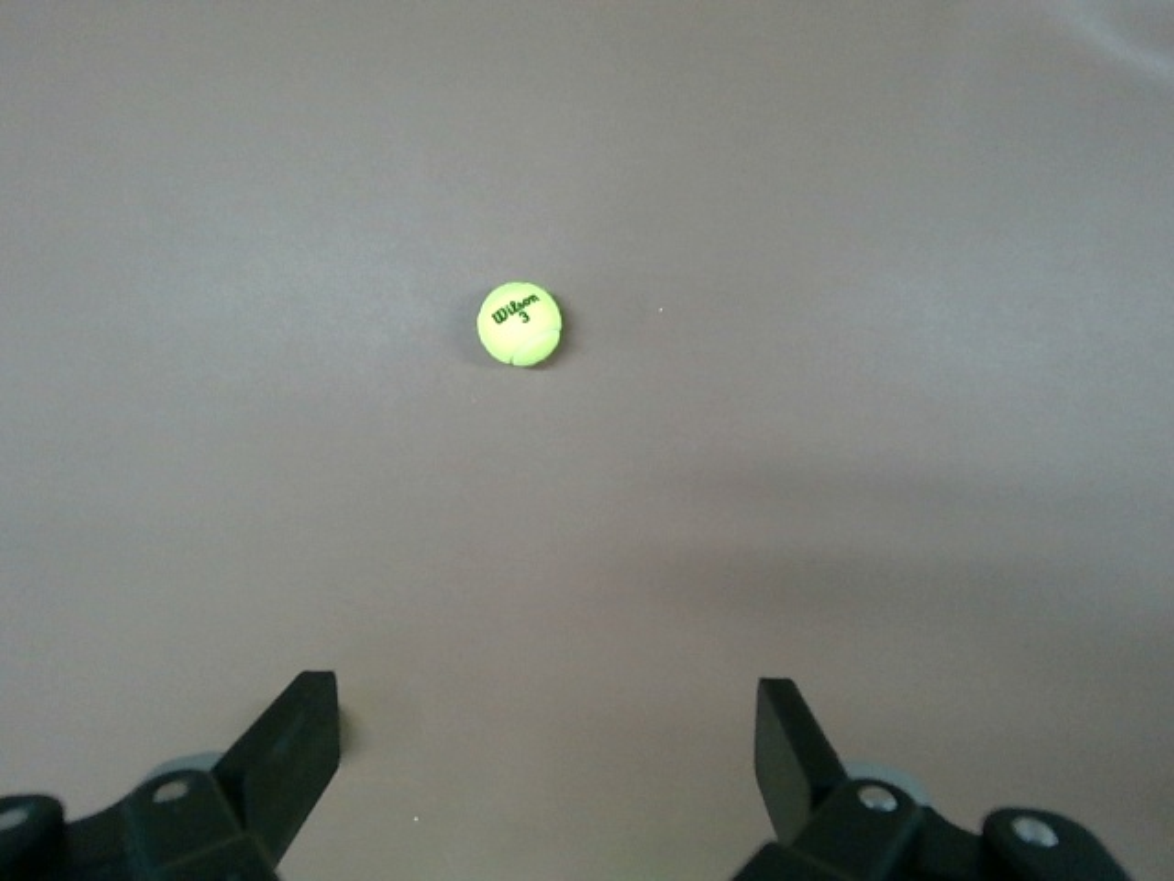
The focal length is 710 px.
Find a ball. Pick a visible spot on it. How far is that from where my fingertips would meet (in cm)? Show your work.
Where the fingertips would meet: at (548, 717), depth ≈ 16.4 cm
Ball: at (520, 322), depth ≈ 56.9 cm
Ahead = object depth - fingertip depth = 56.9 - 16.4 = 40.5 cm
Right of the fingertips ≈ -4.8 cm
Down from the fingertips ≈ -16.3 cm
Straight-line distance = √(ahead² + right² + down²) = √(40.5² + (-4.8)² + (-16.3)²) = 43.9 cm
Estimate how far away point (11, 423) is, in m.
0.63
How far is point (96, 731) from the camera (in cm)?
66.7
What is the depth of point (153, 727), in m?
0.67
